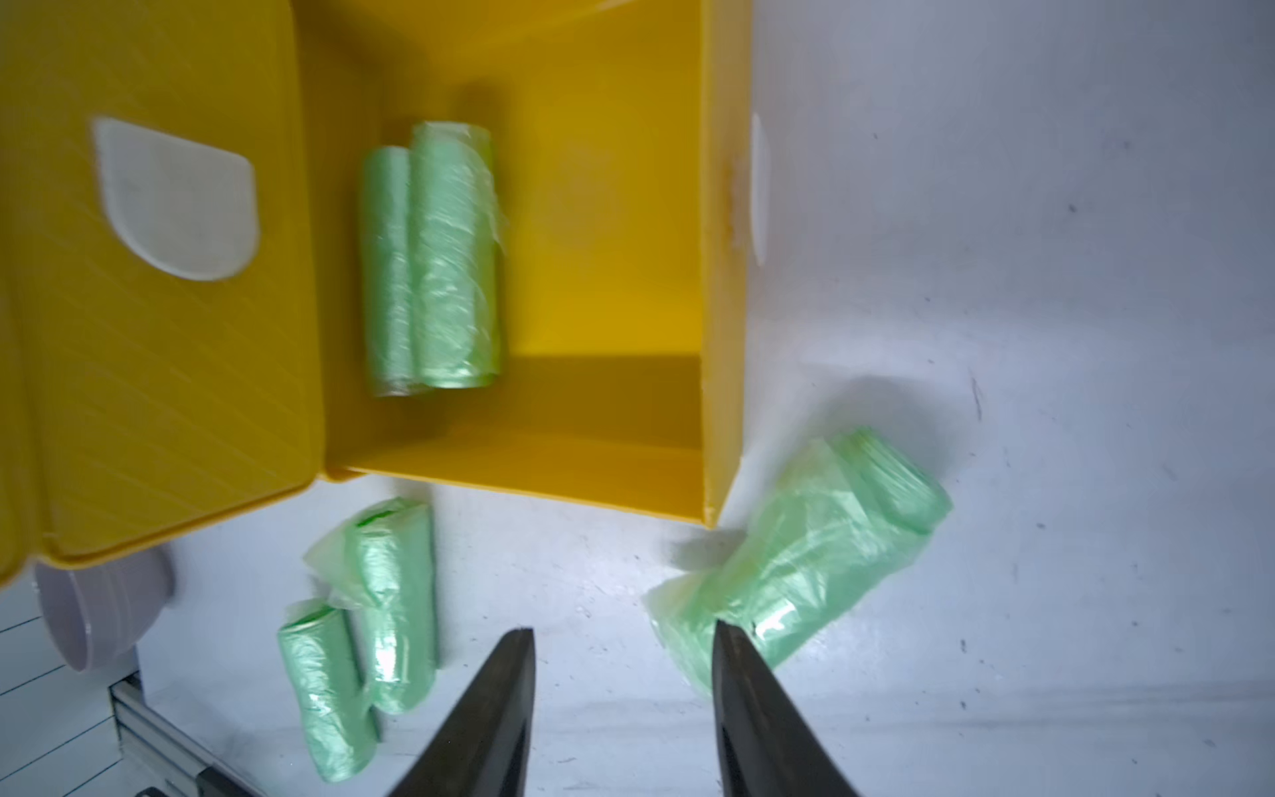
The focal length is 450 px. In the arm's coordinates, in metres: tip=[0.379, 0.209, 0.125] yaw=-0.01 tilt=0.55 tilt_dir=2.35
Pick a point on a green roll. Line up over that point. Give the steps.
Green roll: pixel (453, 217)
Going straight down, the gripper lands at: (726, 502)
Gap right in the picture ≈ -0.111 m
Gap up in the picture ≈ 0.114 m
Picture right, in the arm's axes = (cos(yaw), sin(yaw)) = (cos(-0.01), sin(-0.01)) = (1.000, -0.010)
Picture up, in the arm's axes = (-sin(yaw), cos(yaw)) = (0.010, 1.000)
Move = gap right · picture right + gap up · picture up = -0.111 · (1.000, -0.010) + 0.114 · (0.010, 1.000) = (-0.110, 0.115) m
Goal = tip + move = (0.379, 0.209) + (-0.110, 0.115) = (0.269, 0.324) m
Length of the move = √((-0.110)² + 0.115²) = 0.159 m
Lined up already (within 0.02 m)? 0.159 ≥ 0.02, so no
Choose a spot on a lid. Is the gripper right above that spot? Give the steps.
Lid: pixel (161, 372)
Going straight down, the gripper lands at: (726, 502)
Gap right in the picture ≈ -0.148 m
Gap up in the picture ≈ 0.054 m
Picture right, in the arm's axes = (cos(yaw), sin(yaw)) = (cos(-0.01), sin(-0.01)) = (1.000, -0.010)
Picture up, in the arm's axes = (-sin(yaw), cos(yaw)) = (0.010, 1.000)
Move = gap right · picture right + gap up · picture up = -0.148 · (1.000, -0.010) + 0.054 · (0.010, 1.000) = (-0.147, 0.055) m
Goal = tip + move = (0.379, 0.209) + (-0.147, 0.055) = (0.232, 0.264) m
Length of the move = √((-0.147)² + 0.055²) = 0.157 m
Lined up (within 0.02 m)? 0.157 ≥ 0.02, so no
